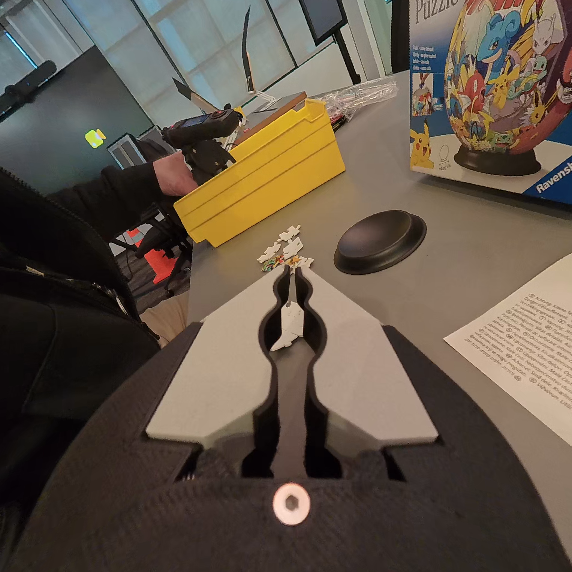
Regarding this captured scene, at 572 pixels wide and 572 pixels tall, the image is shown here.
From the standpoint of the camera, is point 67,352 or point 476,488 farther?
point 67,352

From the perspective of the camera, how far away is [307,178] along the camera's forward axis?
49.6 cm

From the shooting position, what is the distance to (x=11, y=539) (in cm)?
17.7

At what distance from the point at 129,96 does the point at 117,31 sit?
148.8cm

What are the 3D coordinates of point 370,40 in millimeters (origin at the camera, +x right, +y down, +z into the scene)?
(1150, -3301, 4219)

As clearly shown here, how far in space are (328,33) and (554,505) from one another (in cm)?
202.1

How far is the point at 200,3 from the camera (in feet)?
13.251

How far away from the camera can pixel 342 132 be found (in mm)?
708

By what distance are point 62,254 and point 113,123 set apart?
3.746m

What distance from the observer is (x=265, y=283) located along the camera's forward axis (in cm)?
11.6

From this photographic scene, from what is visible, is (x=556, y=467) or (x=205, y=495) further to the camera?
(x=556, y=467)

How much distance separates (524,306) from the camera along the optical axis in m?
0.171

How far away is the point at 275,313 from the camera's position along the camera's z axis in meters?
0.101

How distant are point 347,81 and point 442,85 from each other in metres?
5.167

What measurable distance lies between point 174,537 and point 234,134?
5.529ft

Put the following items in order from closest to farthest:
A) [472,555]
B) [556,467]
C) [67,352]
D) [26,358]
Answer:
[472,555], [556,467], [26,358], [67,352]

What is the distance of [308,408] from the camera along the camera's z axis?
7.6 cm

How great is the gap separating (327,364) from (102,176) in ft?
2.207

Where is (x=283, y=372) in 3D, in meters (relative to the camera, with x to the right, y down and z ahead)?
(-0.002, 0.068, 0.232)

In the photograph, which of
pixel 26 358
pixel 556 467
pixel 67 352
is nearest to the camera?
pixel 556 467

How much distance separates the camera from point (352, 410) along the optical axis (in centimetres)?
6.8

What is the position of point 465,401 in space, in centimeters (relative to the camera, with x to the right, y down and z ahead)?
(4.3, 2.8, 7.0)

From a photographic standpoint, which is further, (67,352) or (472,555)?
(67,352)
